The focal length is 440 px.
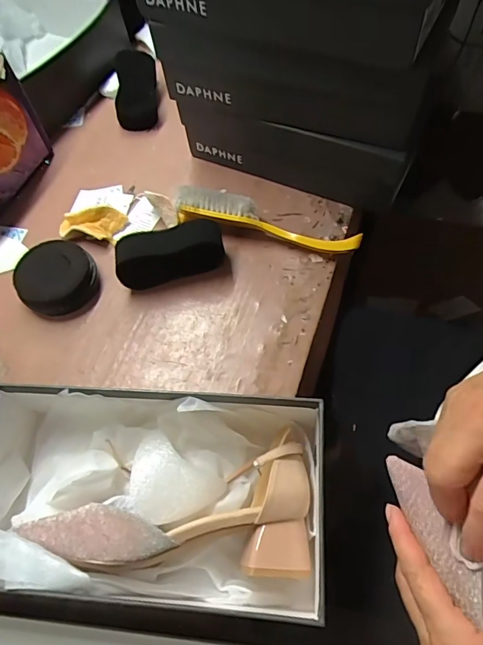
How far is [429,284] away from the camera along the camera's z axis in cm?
104.7

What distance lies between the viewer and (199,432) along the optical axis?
405 millimetres

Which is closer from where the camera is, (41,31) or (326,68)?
(326,68)

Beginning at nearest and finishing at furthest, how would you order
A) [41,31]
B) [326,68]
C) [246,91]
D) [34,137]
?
[326,68] < [246,91] < [34,137] < [41,31]

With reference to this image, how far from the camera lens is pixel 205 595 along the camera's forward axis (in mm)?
350

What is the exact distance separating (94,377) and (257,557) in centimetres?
25.7

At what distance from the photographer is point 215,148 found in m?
0.595

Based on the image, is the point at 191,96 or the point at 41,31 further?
the point at 41,31

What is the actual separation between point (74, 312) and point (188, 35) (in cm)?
32.1

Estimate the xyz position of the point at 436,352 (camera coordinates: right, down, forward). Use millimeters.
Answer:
(235, 36, 527)

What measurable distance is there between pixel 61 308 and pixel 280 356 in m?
0.257

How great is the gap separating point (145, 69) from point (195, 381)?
49.2 centimetres

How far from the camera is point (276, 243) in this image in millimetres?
546

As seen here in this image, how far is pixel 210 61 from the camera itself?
0.470 metres

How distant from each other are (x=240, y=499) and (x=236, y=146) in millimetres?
427

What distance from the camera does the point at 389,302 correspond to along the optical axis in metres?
1.117

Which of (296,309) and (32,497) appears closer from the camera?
(32,497)

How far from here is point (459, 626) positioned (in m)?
0.236

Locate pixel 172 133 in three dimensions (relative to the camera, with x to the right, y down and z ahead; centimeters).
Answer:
(-10.2, -28.1, 65.1)

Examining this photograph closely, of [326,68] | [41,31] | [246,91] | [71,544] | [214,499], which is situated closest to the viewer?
[71,544]

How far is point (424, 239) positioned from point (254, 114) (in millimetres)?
565

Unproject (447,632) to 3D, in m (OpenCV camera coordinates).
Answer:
(0.110, 0.165, 0.234)

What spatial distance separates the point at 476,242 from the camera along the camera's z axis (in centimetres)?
92.8
